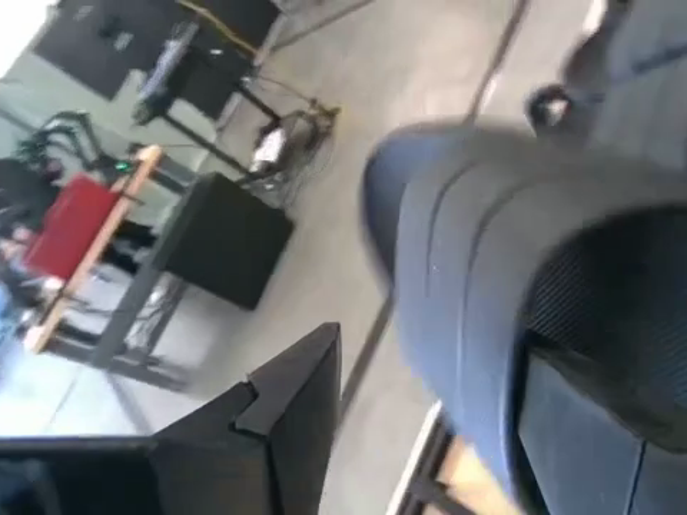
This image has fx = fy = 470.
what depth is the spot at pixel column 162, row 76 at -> 2.70 meters or so.
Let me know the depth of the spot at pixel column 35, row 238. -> It's about 2.55 meters away.
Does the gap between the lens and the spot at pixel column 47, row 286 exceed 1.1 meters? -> Yes.
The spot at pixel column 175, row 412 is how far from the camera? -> 2.78 meters or so.
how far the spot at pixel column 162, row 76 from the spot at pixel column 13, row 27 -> Close to 1.80 meters.
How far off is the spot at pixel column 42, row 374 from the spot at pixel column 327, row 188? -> 3.55 meters or so.
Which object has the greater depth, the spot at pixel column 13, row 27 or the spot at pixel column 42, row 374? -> The spot at pixel column 42, row 374, by depth.
